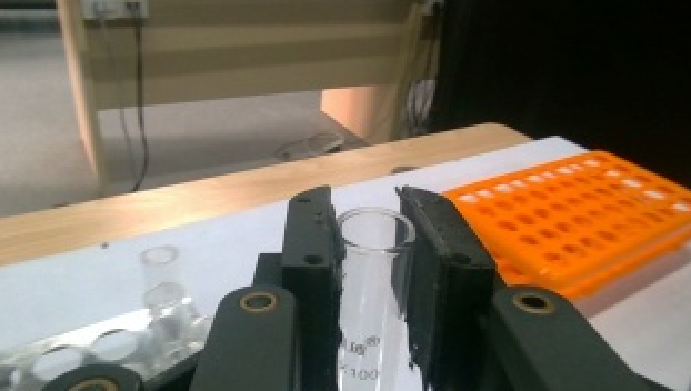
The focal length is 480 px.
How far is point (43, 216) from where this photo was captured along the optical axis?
427 mm

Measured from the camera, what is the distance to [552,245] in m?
0.37

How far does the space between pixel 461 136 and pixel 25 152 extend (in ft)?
5.99

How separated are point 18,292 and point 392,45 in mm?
1770

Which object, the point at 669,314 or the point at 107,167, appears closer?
the point at 669,314

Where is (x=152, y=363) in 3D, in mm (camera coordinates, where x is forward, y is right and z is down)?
(202, -84, 73)

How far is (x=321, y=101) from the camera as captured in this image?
2.58 meters

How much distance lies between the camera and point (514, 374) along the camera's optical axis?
66mm

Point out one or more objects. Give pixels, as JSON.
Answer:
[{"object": "clear glass test tube", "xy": [363, 323]}]

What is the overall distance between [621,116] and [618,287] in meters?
0.97

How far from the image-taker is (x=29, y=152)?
1841 millimetres

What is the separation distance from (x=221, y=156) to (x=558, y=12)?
1.28m

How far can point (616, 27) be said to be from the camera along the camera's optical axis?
120.7 cm

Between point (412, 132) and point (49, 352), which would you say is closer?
point (49, 352)

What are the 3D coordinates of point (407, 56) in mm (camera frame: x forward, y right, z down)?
(1919, 238, -536)

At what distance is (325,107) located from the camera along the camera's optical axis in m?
2.50

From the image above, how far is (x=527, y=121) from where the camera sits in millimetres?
1478

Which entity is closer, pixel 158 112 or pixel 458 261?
pixel 458 261
